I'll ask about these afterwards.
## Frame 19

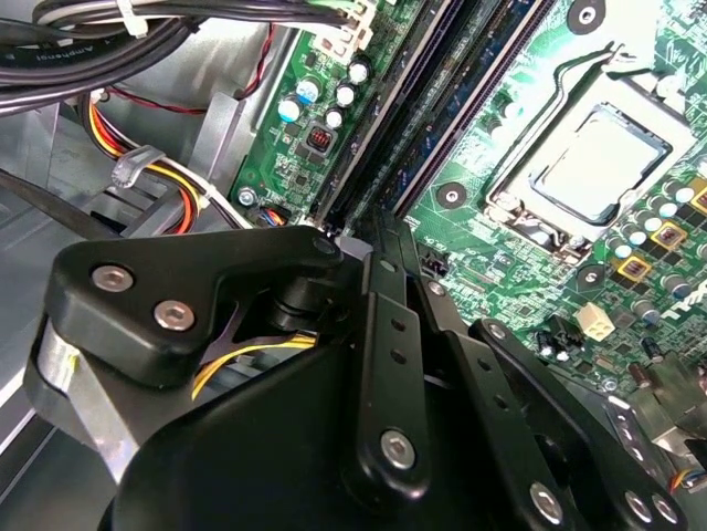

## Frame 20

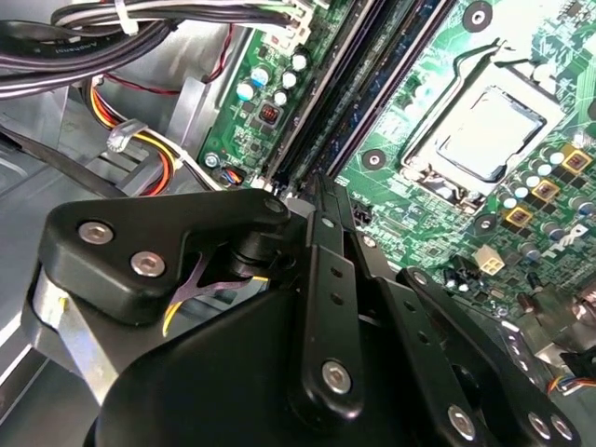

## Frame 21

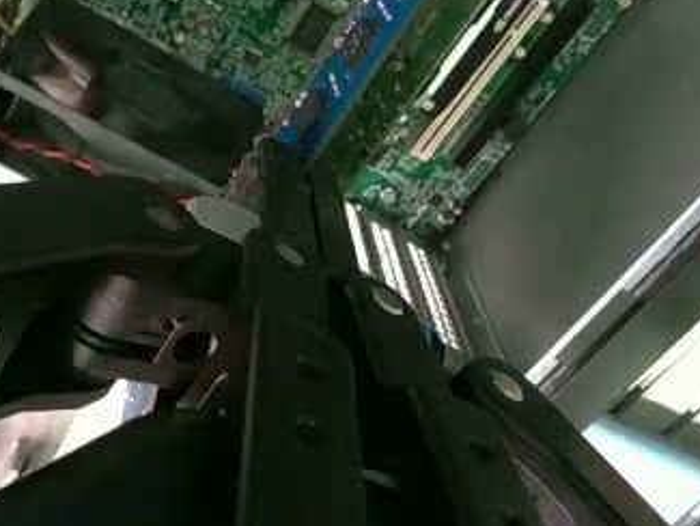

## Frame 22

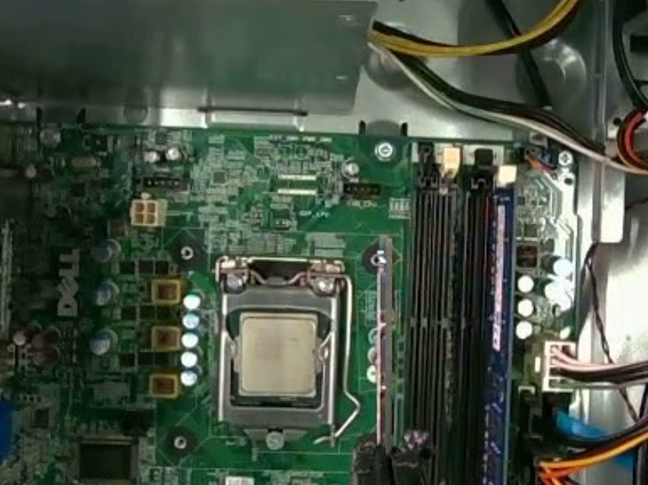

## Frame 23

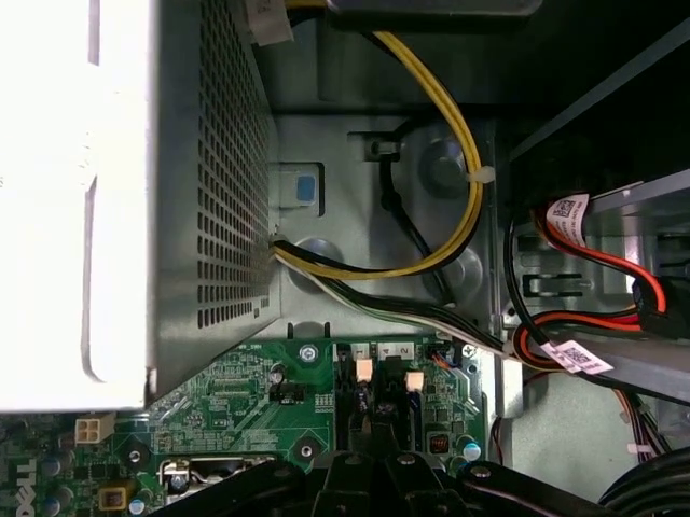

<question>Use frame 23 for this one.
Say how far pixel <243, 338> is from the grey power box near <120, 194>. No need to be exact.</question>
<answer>My estimate is 6 cm.</answer>
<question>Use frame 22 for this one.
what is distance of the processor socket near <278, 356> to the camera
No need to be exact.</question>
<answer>It's roughly 26 cm from the lens.</answer>
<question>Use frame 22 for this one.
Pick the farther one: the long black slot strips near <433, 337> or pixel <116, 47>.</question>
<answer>The long black slot strips near <433, 337>, by depth.</answer>
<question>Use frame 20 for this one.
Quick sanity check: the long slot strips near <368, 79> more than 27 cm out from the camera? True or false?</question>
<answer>false</answer>
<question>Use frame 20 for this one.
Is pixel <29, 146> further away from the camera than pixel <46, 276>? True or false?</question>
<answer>true</answer>
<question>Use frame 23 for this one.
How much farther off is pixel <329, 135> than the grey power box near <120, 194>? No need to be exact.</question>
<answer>16 cm behind.</answer>
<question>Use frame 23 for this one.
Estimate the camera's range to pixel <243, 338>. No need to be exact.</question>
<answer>Pixel <243, 338> sits about 11 cm away.</answer>
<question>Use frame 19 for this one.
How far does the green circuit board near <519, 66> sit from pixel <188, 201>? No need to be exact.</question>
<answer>Close to 13 cm.</answer>
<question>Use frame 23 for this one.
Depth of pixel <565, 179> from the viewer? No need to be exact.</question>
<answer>14 cm, roughly.</answer>
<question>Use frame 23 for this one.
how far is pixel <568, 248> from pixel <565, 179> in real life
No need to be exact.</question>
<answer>~2 cm</answer>
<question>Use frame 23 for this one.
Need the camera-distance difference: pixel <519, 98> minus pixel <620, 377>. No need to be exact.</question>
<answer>That's about 7 cm.</answer>
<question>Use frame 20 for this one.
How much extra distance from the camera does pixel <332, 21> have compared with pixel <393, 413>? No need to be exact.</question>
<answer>Pixel <332, 21> is 9 cm farther back.</answer>
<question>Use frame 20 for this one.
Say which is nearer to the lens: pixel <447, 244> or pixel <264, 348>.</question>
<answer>Pixel <264, 348> is nearer.</answer>
